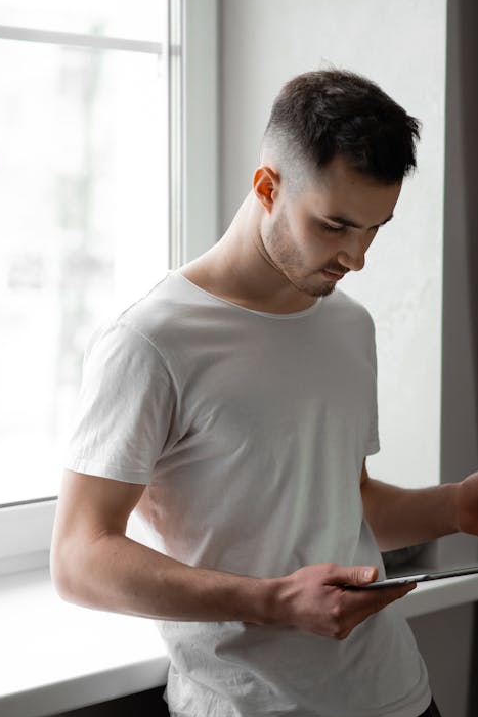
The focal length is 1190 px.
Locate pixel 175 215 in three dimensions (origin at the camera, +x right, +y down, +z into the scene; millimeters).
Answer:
(-102, -231, 1928)

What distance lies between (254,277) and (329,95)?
22cm

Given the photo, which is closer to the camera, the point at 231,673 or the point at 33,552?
the point at 231,673

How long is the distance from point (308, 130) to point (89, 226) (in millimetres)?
693

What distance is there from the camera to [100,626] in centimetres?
153

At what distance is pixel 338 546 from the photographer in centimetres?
134

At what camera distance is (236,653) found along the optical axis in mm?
1315

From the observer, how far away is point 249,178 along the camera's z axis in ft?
6.29

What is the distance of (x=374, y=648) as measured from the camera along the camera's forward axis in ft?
4.46

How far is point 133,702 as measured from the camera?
4.93 feet

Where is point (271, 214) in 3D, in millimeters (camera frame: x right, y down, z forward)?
(35, -155, 1279)

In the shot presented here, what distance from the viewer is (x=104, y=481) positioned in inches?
48.2

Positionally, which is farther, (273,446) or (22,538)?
(22,538)

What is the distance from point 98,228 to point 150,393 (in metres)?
0.67

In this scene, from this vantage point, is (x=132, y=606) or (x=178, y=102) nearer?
(x=132, y=606)

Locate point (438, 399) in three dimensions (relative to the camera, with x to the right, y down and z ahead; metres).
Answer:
(0.29, 0.06, 1.71)

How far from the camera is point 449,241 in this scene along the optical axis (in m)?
1.71

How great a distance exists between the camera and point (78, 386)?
1860 millimetres

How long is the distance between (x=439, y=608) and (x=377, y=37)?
83cm

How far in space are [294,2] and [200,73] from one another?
19 cm

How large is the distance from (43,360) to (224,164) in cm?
45
